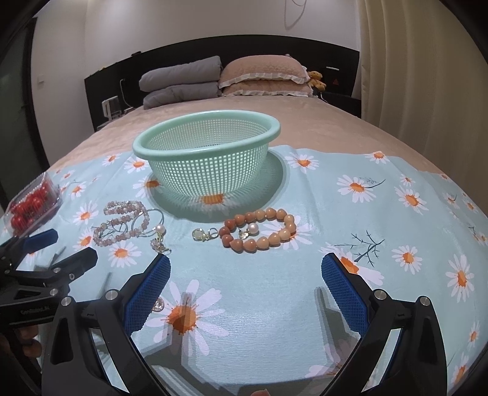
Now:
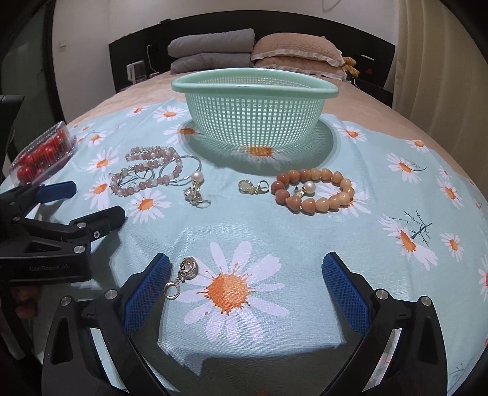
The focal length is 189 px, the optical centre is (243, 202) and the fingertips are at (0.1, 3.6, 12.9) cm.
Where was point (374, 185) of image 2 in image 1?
[320, 214]
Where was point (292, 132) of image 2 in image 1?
[239, 179]
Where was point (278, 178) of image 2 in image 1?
[225, 223]
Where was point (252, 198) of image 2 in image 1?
[203, 244]
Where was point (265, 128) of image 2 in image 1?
[215, 180]
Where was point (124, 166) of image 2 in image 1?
[103, 221]
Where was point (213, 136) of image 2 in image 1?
[173, 190]
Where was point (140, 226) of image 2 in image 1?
[117, 270]
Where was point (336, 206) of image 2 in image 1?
[276, 242]
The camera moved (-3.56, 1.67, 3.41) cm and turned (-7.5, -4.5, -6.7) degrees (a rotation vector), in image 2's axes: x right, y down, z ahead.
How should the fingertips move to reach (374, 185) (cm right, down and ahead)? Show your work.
In image 1: (320, 214)
Lens distortion: too large to triangulate
Depth ≈ 16.2 cm
Right of the camera ≈ 13.8 cm
Down from the camera ≈ -1.8 cm
Offset = (right, down, depth) - fingertips = (13.8, -1.8, 16.2) - (0.1, 3.6, 12.9) = (13.7, -5.4, 3.3) cm
Between the fingers? no
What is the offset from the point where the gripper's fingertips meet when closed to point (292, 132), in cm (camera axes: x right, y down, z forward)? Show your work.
In image 1: (239, 179)
Lens distortion: too large to triangulate
Depth ≈ 18.2 cm
Right of the camera ≈ 5.1 cm
Down from the camera ≈ -7.3 cm
Offset = (right, down, depth) - fingertips = (5.1, -7.3, 18.2) - (0.1, 3.6, 12.9) = (5.0, -10.9, 5.3) cm
Between the fingers? no
